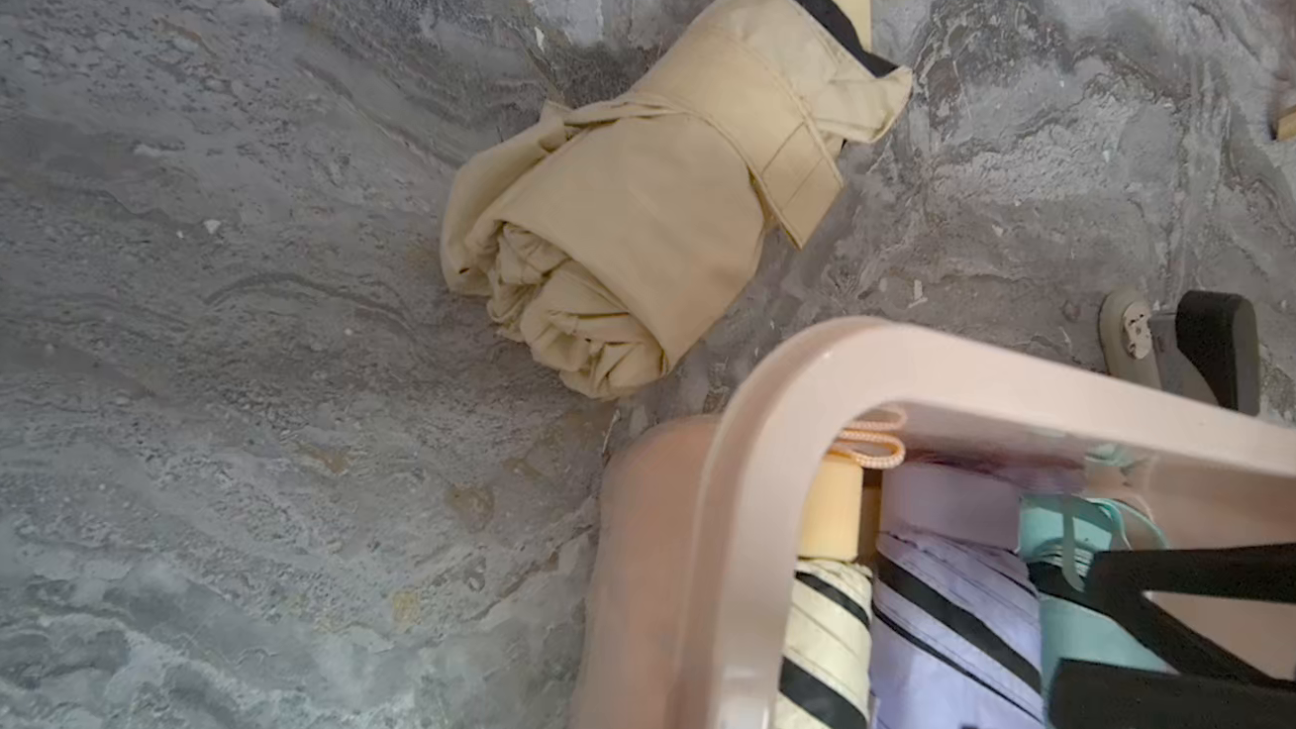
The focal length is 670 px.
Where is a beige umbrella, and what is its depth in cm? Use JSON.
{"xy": [606, 220], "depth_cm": 17.4}
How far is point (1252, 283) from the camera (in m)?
0.421
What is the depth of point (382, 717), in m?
0.199
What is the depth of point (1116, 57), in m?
0.360
